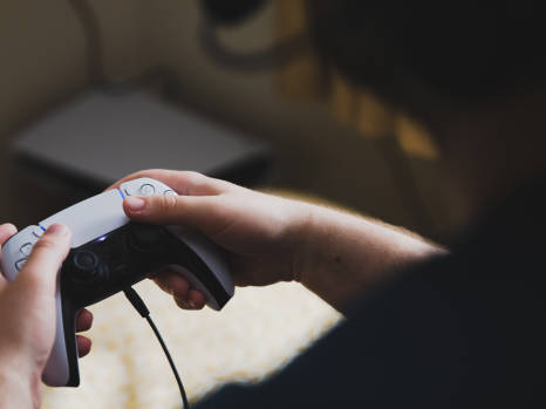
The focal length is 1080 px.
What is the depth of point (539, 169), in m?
0.55
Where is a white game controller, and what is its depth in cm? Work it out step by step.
Position in the image: (115, 263)
Endpoints: (9, 279), (202, 234)
Size in the image = √((202 − 9)² + (279 − 234)²) = 198 px
Actual size ≈ 14.5 cm
Depth = focal length × actual size / size in the image = 1080 × 14.5 / 198 = 79.1 cm
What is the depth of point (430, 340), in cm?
56.1
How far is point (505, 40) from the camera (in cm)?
54.1
